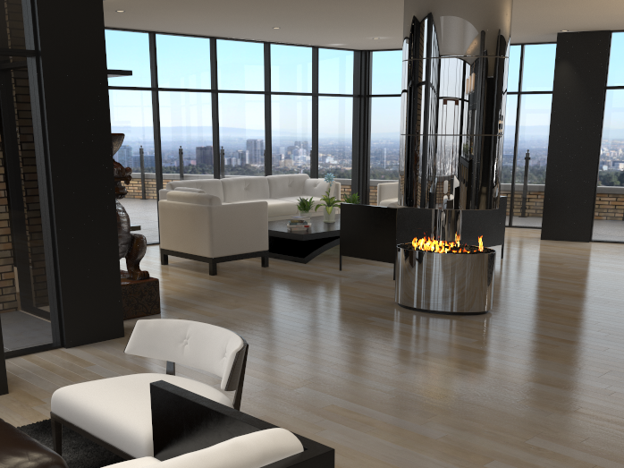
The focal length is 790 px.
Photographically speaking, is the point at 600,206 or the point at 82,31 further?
the point at 600,206

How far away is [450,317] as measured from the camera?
667 centimetres

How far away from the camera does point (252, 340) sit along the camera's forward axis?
5913mm

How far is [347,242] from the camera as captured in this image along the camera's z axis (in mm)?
8757

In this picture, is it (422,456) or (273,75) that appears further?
(273,75)

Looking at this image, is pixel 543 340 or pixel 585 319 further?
pixel 585 319

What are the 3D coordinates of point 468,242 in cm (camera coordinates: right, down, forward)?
(134, 8, 681)

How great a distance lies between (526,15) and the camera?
9.31 metres

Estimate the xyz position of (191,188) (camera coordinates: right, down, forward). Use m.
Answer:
(-1.56, -0.58, 10.40)

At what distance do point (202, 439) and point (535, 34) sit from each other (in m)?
10.0

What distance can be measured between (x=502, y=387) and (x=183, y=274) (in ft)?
15.2

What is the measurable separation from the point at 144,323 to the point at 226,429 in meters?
1.58

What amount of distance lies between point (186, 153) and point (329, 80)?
9.81 feet

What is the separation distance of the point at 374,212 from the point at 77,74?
3.73 meters

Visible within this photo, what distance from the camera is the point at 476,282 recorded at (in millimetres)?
6679

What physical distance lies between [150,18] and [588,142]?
589cm

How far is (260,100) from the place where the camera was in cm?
1204

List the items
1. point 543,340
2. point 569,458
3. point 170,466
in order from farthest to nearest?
point 543,340
point 569,458
point 170,466

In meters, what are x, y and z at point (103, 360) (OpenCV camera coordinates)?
(-1.45, 0.87, 5.39)

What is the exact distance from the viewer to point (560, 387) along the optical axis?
4820 mm

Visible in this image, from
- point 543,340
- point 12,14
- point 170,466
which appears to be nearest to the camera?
point 170,466

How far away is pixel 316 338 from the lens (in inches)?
235

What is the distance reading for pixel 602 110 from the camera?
35.6 feet
